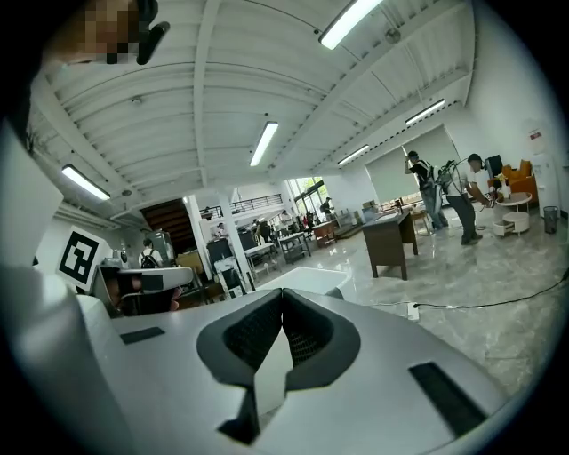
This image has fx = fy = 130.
Input: Between the point at (161,260) and the point at (302,258), how far is it? Give it in feet. Reply in plain English.
Output: My estimate is 12 ft.
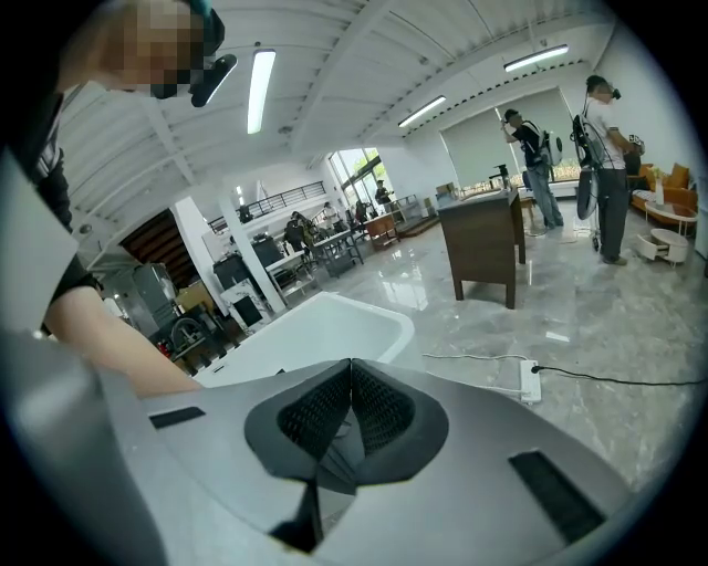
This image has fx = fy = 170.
Input: Between the point at (233,295) and the point at (441,370), how far is it? Give it in feet. Reply in plain English.
Output: My estimate is 9 ft.
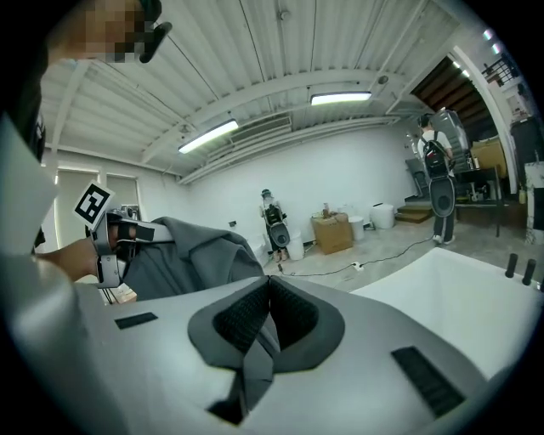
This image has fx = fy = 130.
Input: Between the point at (292,122) and the point at (178,193), how far is it? Give it in feet. Reply in plain English.
Output: My estimate is 11 ft.
